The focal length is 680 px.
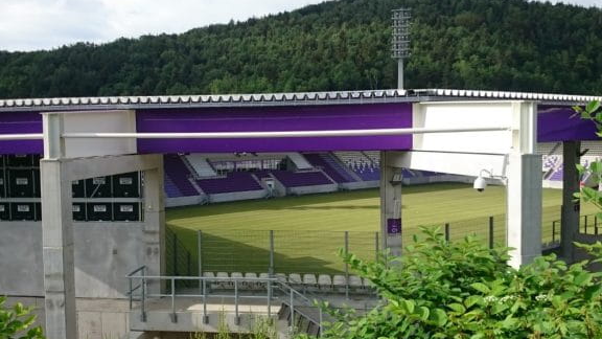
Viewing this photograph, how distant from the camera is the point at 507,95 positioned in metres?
19.6

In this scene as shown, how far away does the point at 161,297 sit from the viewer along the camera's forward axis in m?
16.6

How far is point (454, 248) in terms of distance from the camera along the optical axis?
5569 millimetres

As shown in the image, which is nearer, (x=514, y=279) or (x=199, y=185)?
(x=514, y=279)

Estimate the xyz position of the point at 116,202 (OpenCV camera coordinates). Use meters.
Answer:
(-4.70, 0.84, 17.19)

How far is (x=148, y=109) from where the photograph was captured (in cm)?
1386

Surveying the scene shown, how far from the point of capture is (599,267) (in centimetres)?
2003

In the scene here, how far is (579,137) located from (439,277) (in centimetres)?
1369

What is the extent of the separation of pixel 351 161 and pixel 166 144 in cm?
5221

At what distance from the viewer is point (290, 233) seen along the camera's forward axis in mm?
33534

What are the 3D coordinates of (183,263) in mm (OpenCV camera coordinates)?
(-3857, 3068, 22187)

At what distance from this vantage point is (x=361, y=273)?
17.2 feet

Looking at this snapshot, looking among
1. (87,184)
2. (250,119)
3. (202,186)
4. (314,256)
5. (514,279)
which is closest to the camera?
(514,279)

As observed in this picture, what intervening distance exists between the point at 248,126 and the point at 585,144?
5090 centimetres

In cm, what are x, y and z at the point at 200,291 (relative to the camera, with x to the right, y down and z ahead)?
(-253, 305, 1696)

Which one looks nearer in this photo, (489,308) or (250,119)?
(489,308)

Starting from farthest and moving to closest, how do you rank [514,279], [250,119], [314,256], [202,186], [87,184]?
[202,186] → [314,256] → [87,184] → [250,119] → [514,279]

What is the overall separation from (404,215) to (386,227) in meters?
24.7

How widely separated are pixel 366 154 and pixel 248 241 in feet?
130

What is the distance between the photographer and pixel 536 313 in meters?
4.15

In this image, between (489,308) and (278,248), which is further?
(278,248)

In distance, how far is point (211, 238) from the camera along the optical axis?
103 feet

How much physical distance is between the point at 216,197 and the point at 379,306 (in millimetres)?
45812
